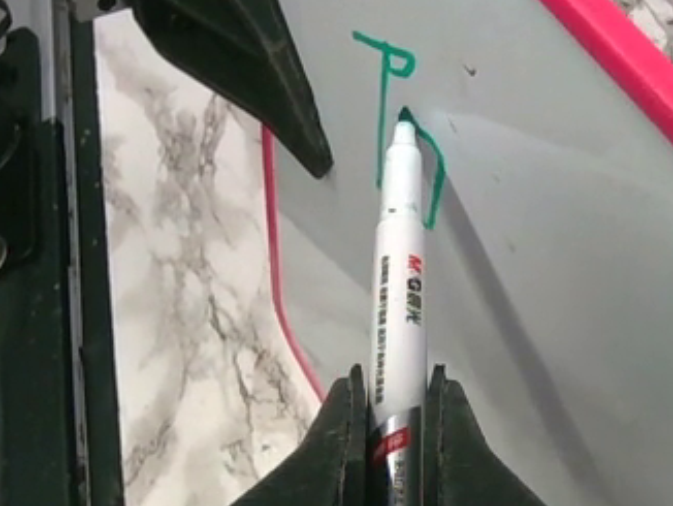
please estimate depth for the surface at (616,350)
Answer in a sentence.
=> The surface at (616,350) appears at a camera distance of 14.2cm.
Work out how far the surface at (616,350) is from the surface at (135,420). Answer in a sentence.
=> The surface at (135,420) lies at a distance from the surface at (616,350) of about 37.5cm.
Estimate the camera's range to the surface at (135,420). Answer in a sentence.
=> From where the picture was taken, the surface at (135,420) is about 47.1cm away.
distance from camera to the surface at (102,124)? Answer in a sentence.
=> Measured from the camera, the surface at (102,124) is 57.8cm away.
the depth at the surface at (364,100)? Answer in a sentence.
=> Measured from the camera, the surface at (364,100) is 20.2cm away.
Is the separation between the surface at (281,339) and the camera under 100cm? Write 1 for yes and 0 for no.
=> 1
